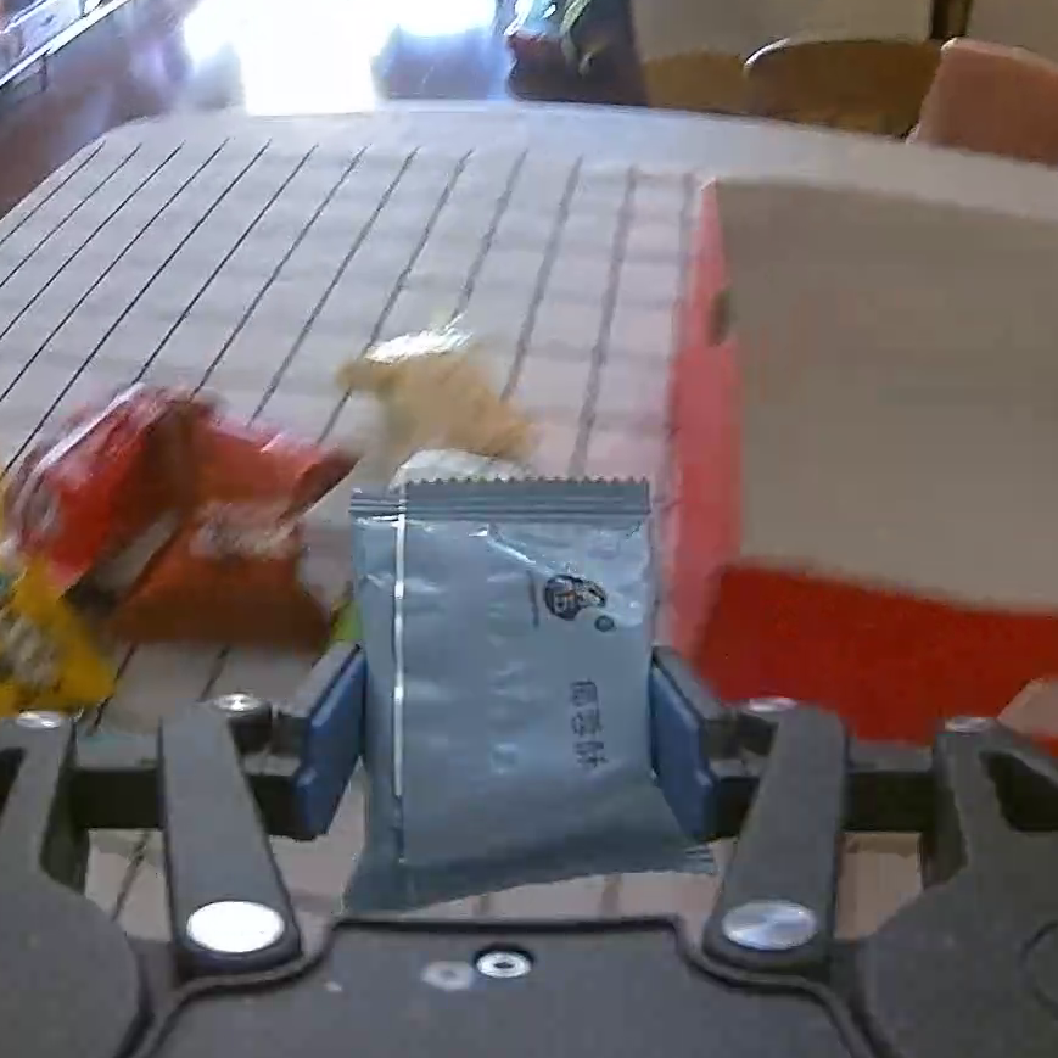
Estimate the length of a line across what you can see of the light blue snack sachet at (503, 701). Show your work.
True size ≈ 5.8 cm
Edges: (474, 480), (527, 883)
Apparent size = √((527 − 474)² + (883 − 480)²) = 406 px
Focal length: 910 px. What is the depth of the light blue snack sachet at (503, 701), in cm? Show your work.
Distance from the camera = focal length × true size / apparent size = 910 × 5.8 / 406 = 13.0 cm
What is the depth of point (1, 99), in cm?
263.4
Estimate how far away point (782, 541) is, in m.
0.352
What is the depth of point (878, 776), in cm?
8.3
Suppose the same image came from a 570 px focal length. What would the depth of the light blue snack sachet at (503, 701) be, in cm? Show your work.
Distance from the camera = focal length × true size / apparent size = 570 × 5.8 / 406 = 8.1 cm
